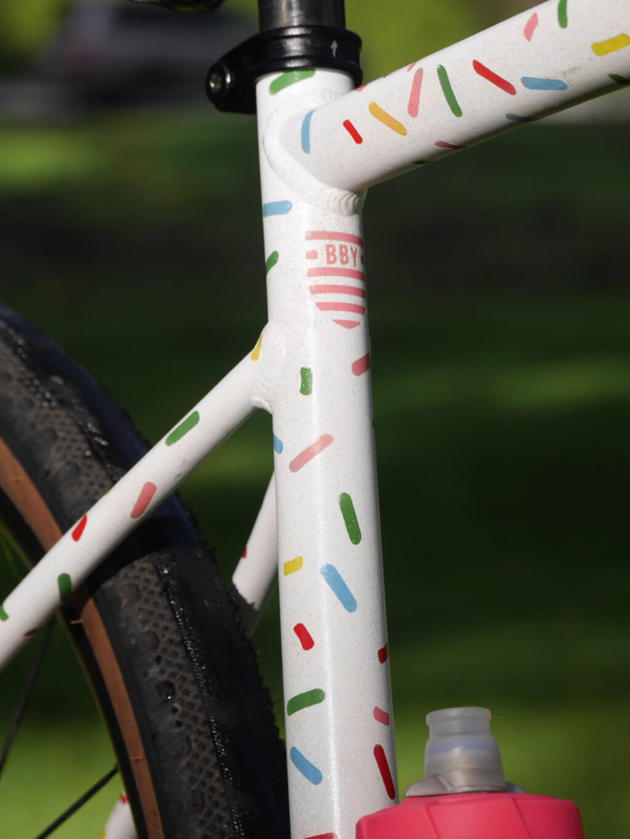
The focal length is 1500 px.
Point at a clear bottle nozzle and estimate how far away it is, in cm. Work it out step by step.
Position in the image: (459, 754)
Edges: (450, 792), (471, 707)
Apparent size = √((471 − 450)² + (792 − 707)²) = 88 px
True size ≈ 2.5 cm
Depth = focal length × true size ÷ apparent size = 1500 × 2.5 ÷ 88 = 42.6 cm
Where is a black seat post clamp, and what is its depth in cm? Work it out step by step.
Position in the image: (279, 59)
Edges: (205, 85), (358, 36)
Apparent size = √((358 − 205)² + (85 − 36)²) = 161 px
True size ≈ 5.4 cm
Depth = focal length × true size ÷ apparent size = 1500 × 5.4 ÷ 161 = 50.3 cm
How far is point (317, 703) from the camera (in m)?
0.475
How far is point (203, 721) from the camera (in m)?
0.514
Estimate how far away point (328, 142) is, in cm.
48.5
